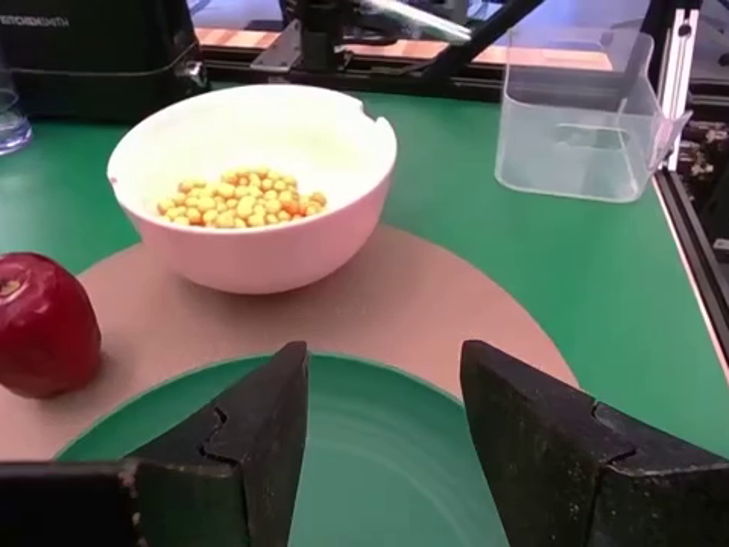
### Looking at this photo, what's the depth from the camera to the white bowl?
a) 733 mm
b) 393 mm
b) 393 mm

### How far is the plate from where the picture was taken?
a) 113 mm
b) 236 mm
b) 236 mm

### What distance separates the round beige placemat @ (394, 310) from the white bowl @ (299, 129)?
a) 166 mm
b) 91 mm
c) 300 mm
a) 166 mm

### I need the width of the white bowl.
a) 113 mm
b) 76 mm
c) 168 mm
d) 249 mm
c) 168 mm

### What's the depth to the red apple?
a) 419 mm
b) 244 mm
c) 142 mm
b) 244 mm

